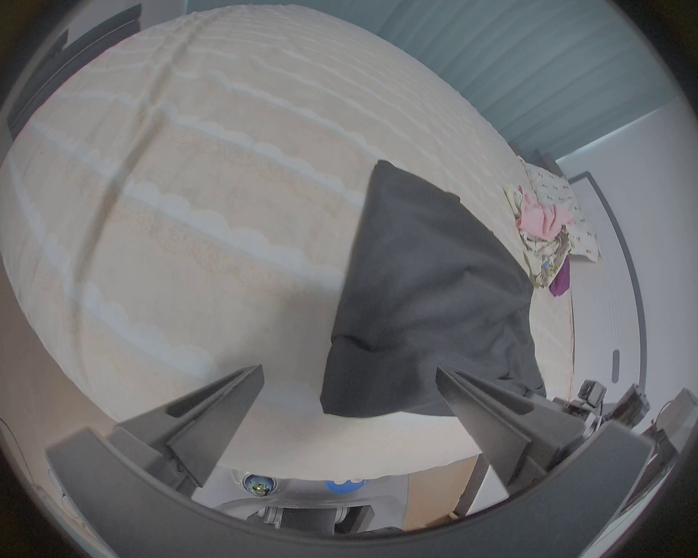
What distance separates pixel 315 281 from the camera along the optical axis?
122 mm

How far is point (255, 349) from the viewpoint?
0.095m

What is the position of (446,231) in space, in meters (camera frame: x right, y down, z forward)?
(0.096, -0.046, 0.169)

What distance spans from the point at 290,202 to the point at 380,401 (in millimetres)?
148

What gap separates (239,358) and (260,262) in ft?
0.188

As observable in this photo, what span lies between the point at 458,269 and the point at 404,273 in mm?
68

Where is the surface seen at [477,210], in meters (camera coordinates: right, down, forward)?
(0.206, -0.111, 0.256)

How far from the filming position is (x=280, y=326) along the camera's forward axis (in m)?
0.105

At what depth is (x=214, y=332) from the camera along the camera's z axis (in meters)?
0.088

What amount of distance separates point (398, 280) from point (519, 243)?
16.16 inches

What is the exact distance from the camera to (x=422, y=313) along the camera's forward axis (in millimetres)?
135

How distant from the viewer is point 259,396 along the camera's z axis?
0.291ft

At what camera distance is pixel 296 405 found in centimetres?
9.6

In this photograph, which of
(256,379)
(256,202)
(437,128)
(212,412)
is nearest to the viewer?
(212,412)

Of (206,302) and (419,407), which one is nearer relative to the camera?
(206,302)

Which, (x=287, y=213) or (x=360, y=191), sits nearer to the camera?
(x=287, y=213)

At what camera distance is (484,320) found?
0.170 metres

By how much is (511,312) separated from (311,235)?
0.261m

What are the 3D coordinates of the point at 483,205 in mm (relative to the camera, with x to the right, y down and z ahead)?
(239, -131, 276)

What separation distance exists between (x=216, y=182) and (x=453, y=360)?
0.754 feet

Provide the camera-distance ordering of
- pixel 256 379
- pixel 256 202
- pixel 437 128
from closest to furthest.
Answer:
1. pixel 256 379
2. pixel 256 202
3. pixel 437 128

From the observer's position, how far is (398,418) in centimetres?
12.0

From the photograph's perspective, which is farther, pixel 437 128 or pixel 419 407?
pixel 437 128
